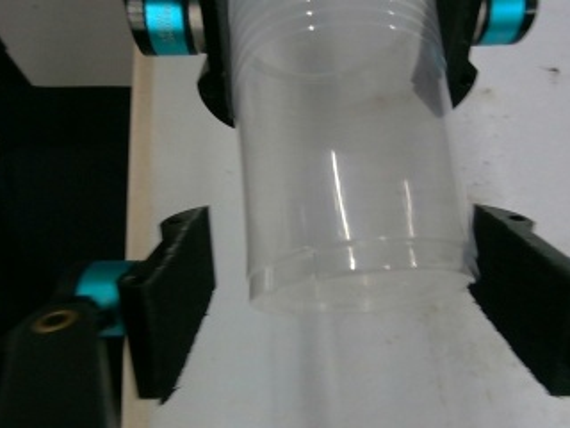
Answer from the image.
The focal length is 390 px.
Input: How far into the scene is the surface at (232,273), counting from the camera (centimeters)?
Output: 20.6 cm
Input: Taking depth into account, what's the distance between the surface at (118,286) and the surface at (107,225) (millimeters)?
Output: 303 mm
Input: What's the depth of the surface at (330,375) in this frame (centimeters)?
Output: 18.9 cm
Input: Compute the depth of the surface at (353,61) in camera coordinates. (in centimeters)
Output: 9.4 cm
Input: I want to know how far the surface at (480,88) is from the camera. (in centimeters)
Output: 24.0 cm
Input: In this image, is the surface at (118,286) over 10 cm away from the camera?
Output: No
